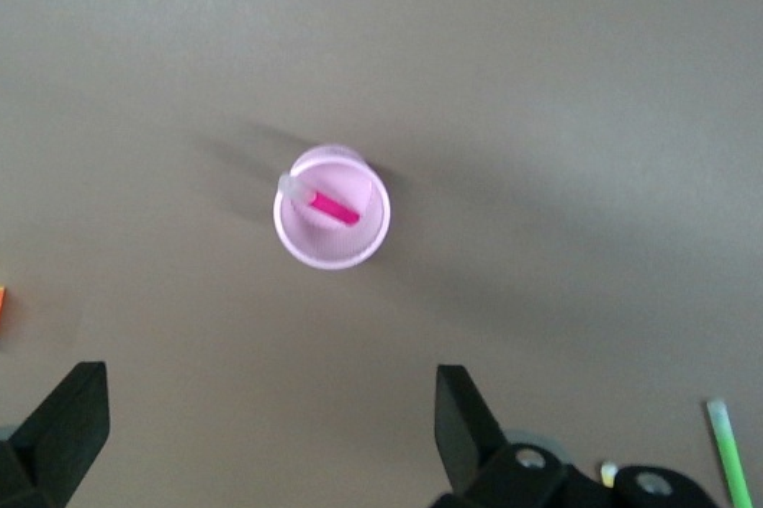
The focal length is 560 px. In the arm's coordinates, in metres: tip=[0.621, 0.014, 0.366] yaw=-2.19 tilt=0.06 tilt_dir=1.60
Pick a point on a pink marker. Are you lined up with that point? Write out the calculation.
Pink marker: at (294, 187)
Spot straight below the gripper: (315, 204)
Offset right in the image ≈ -0.011 m
Offset up in the image ≈ 0.030 m
Image right, in the arm's axes = (cos(yaw), sin(yaw)) = (cos(-2.19), sin(-2.19)) = (-0.580, -0.814)
Image up, in the arm's axes = (-sin(yaw), cos(yaw)) = (0.814, -0.580)
Move = offset right · image right + offset up · image up = -0.011 · (-0.580, -0.814) + 0.030 · (0.814, -0.580) = (0.031, -0.008) m
Target = tip + move = (0.621, 0.014) + (0.031, -0.008) = (0.652, 0.006) m
Distance to move = √(0.031² + (-0.008)²) = 0.032 m
Lined up (within 0.02 m)? 0.032 ≥ 0.02, so no
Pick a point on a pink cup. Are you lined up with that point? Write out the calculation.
Pink cup: at (326, 245)
Spot straight below the gripper: (315, 204)
Offset right in the image ≈ 0.010 m
Offset up in the image ≈ -0.028 m
Image right, in the arm's axes = (cos(yaw), sin(yaw)) = (cos(-2.19), sin(-2.19)) = (-0.580, -0.814)
Image up, in the arm's axes = (-sin(yaw), cos(yaw)) = (0.814, -0.580)
Move = offset right · image right + offset up · image up = 0.010 · (-0.580, -0.814) + (-0.028) · (0.814, -0.580) = (-0.029, 0.008) m
Target = tip + move = (0.621, 0.014) + (-0.029, 0.008) = (0.592, 0.022) m
Distance to move = √((-0.029)² + 0.008²) = 0.030 m
Lined up (within 0.02 m)? 0.030 ≥ 0.02, so no
